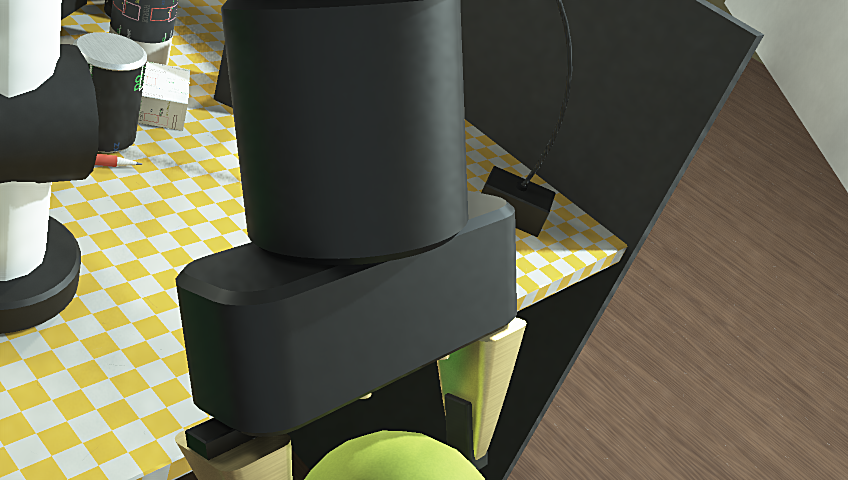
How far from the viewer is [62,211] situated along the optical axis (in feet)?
2.869

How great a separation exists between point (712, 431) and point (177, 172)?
1.746 metres

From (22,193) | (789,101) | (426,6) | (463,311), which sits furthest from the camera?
(789,101)

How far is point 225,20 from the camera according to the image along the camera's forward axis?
9.57 inches

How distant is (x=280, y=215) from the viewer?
0.807 ft

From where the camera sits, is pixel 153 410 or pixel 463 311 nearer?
pixel 463 311

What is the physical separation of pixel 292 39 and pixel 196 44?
105.6cm

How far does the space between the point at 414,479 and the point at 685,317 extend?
8.233 ft

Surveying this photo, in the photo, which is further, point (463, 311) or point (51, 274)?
point (51, 274)

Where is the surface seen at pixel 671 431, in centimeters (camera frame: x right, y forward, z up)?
(62.0, 224.0, -48.0)

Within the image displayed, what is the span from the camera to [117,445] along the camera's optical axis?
0.686 meters

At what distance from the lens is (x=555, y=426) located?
6.968 feet

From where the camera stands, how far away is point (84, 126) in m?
0.671

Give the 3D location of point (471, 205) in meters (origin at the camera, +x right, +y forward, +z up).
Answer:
(0.016, 0.298, 0.012)

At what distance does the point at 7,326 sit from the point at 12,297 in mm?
25

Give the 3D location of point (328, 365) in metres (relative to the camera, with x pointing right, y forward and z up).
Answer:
(-0.027, 0.248, -0.035)

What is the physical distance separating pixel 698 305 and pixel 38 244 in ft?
7.602

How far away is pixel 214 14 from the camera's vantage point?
131.1 cm

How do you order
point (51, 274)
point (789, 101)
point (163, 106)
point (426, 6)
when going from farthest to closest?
point (789, 101)
point (163, 106)
point (51, 274)
point (426, 6)

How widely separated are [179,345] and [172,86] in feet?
1.262

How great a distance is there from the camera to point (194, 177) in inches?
38.76

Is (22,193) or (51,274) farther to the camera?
(51,274)

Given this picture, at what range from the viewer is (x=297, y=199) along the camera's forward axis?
0.792 feet
